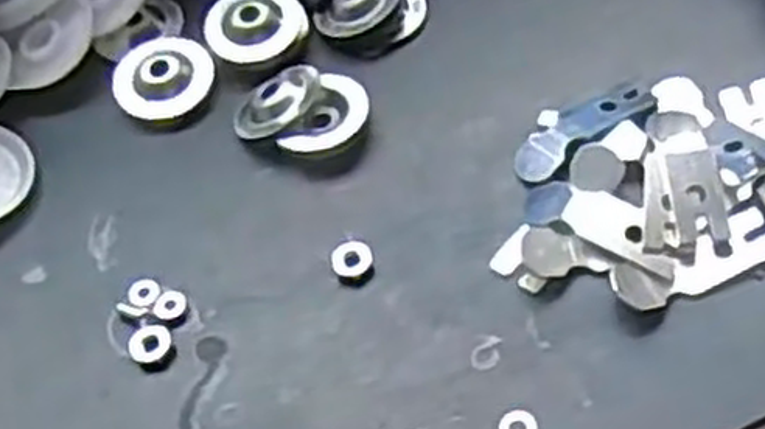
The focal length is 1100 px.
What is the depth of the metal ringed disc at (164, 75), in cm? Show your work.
Endpoints: (111, 79), (215, 79)
Real span: about 4.3 cm
Span in pixels = 215 - 111 = 104 px
Distance from the camera = focal length * real span / span in pixels = 1100 * 4.3 / 104 = 45.5 cm
